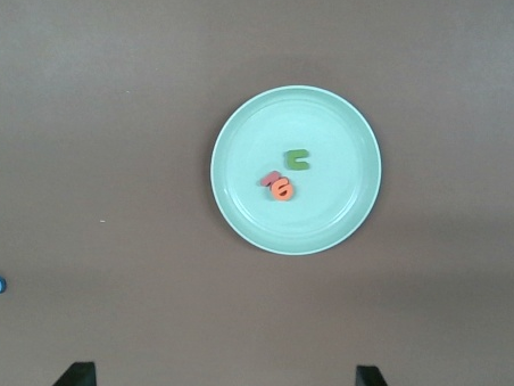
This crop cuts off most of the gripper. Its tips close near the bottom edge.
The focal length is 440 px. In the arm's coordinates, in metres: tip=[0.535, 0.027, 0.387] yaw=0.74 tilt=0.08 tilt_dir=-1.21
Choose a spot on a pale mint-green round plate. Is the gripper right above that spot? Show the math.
Pale mint-green round plate: at (287, 118)
Going straight down, the gripper lands at: (256, 203)
Offset right in the image ≈ 0.037 m
Offset up in the image ≈ 0.100 m
Image right, in the arm's axes = (cos(yaw), sin(yaw)) = (cos(0.74), sin(0.74)) = (0.738, 0.674)
Image up, in the arm's axes = (-sin(yaw), cos(yaw)) = (-0.674, 0.738)
Move = offset right × image right + offset up × image up = 0.037 × (0.738, 0.674) + 0.100 × (-0.674, 0.738) = (-0.040, 0.099) m
Goal = tip + move = (0.535, 0.027) + (-0.040, 0.099) = (0.495, 0.126) m
Distance to move = √((-0.040)² + 0.099²) = 0.107 m
Lined up (within 0.02 m)? 0.107 ≥ 0.02, so no
